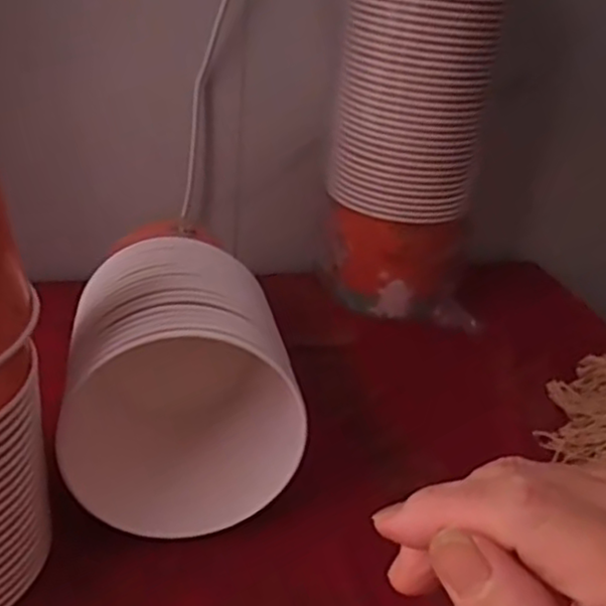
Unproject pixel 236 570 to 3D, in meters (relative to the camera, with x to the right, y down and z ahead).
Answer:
(-0.045, 0.181, 0.496)

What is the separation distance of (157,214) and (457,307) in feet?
1.196

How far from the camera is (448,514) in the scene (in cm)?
19.3

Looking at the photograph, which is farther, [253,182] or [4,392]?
[253,182]

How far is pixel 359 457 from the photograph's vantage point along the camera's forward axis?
2.010ft

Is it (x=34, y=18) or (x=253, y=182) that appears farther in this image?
(x=253, y=182)

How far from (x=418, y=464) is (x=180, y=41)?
509 millimetres

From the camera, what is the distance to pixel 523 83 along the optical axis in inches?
32.98

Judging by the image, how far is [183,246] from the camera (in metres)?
0.578

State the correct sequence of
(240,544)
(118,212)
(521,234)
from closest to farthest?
(240,544), (118,212), (521,234)

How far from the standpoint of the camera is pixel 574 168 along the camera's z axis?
0.823 m

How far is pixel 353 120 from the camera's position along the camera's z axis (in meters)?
0.751

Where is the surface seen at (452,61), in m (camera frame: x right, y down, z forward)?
(0.145, -0.233, 0.678)

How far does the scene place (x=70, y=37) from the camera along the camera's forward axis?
2.519 ft

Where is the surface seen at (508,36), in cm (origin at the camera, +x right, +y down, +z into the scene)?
(24.5, -31.7, 83.3)

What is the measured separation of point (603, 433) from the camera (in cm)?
61.5

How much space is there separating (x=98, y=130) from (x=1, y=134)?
102mm

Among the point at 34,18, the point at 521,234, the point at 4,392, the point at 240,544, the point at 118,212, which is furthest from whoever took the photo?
the point at 521,234

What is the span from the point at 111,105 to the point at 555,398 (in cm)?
57.1

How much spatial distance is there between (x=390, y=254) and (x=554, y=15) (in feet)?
1.009

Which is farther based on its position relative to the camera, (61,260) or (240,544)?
(61,260)

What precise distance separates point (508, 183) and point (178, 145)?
1.456 ft

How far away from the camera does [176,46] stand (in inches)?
30.51
